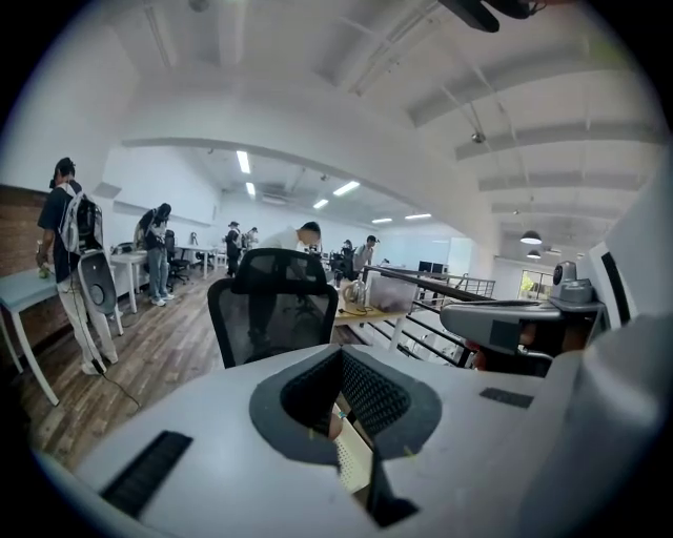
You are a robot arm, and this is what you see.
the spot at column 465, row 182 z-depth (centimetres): 309
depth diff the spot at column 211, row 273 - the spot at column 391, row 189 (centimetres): 160
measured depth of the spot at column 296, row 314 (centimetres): 65
